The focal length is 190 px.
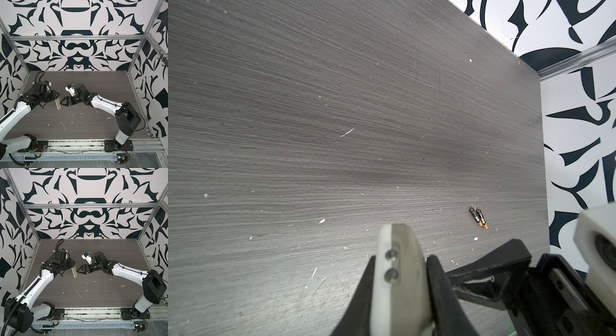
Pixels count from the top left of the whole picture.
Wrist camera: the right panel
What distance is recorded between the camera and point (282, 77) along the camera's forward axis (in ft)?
0.78

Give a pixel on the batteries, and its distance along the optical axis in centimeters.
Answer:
[478, 218], 40.1 centimeters

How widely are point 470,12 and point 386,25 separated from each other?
30.3 cm

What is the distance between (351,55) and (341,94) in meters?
0.06

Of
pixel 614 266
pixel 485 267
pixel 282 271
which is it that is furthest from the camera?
pixel 282 271

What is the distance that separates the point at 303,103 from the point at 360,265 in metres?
0.22

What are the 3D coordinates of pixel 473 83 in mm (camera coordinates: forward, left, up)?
(437, -200, 193)

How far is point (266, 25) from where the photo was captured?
0.761 feet

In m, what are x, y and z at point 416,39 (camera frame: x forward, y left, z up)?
(0.353, -0.048, 0.233)

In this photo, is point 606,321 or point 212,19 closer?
point 606,321

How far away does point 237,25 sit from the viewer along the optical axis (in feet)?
0.72

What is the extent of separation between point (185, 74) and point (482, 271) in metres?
0.33

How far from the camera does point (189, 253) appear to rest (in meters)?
0.19

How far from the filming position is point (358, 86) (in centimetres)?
28.8

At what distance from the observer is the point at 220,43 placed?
8.28 inches

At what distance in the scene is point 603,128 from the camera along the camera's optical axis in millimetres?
534

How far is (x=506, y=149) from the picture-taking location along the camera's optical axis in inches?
19.31

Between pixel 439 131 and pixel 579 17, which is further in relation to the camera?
pixel 579 17
